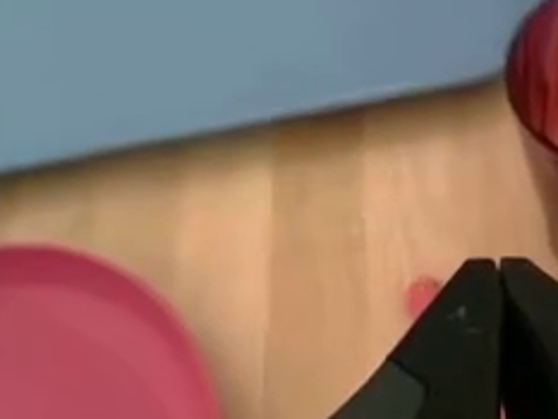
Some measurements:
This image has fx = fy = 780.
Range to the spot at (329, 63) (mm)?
Estimated at 431 mm.
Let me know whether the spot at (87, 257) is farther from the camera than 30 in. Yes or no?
No.
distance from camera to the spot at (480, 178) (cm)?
I'd estimate 37.1 cm.
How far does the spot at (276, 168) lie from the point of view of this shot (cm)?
The camera is 40.9 cm from the spot at (276, 168).
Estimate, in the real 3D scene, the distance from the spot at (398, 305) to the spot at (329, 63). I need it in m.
They're about 0.150 m apart.
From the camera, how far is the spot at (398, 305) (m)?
Around 0.352 m.
